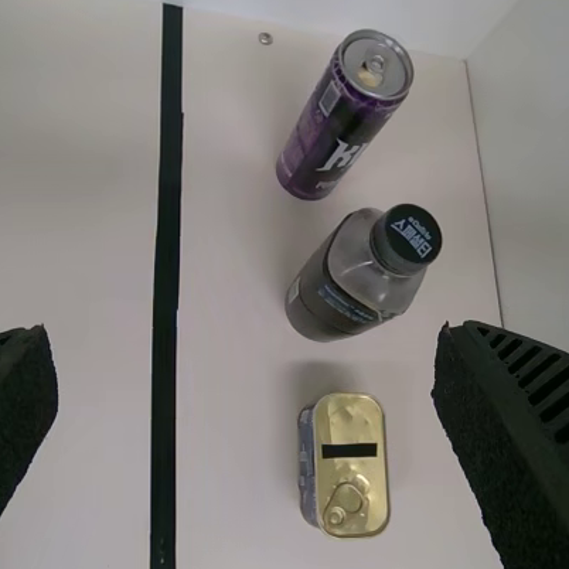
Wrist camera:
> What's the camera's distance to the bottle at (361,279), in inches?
Looks like 13.7 in.
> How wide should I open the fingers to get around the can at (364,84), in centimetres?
About 5.3 cm.
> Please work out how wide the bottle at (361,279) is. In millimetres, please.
Around 68 mm across.
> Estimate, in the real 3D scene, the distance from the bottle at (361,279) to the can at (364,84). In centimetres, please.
They're about 13.0 cm apart.
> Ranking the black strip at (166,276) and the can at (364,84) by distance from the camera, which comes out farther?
The black strip, it's more distant.
